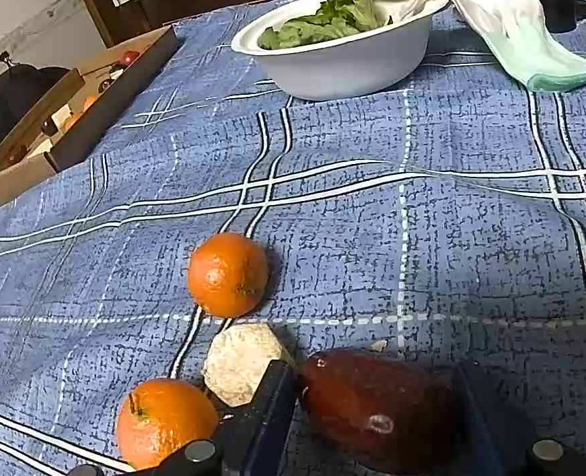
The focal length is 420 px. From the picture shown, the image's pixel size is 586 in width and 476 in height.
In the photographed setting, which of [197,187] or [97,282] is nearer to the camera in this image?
[97,282]

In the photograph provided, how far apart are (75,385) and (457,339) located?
171 millimetres

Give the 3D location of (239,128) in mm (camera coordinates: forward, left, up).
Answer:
(266, 37, 72)

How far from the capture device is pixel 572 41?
0.793 ft

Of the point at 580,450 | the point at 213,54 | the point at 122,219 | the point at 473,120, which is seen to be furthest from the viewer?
the point at 213,54

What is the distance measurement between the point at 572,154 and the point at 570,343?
103mm

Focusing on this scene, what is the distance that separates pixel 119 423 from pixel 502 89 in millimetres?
244

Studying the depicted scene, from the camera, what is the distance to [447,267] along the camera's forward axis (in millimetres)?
145

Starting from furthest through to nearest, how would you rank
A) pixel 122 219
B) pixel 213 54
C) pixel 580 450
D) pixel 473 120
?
pixel 213 54, pixel 122 219, pixel 473 120, pixel 580 450

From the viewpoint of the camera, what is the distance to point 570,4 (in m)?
0.241

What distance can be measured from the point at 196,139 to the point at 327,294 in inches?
6.76

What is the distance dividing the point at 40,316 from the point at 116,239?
0.231 ft

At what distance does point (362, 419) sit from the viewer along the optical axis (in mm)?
95

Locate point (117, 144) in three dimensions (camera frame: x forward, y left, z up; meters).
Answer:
(0.348, 0.163, 0.085)

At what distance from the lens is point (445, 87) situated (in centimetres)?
23.3

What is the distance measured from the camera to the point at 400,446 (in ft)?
0.298

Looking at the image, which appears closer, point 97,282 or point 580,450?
point 580,450

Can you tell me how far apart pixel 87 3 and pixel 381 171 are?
1457 mm

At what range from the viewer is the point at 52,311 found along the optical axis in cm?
21.8

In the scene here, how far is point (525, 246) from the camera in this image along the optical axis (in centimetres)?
13.2

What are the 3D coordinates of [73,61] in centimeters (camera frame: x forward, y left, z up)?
(134.2, 88.3, 67.9)

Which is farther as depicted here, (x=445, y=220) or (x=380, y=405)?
(x=445, y=220)

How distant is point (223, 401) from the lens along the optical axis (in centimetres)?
12.8
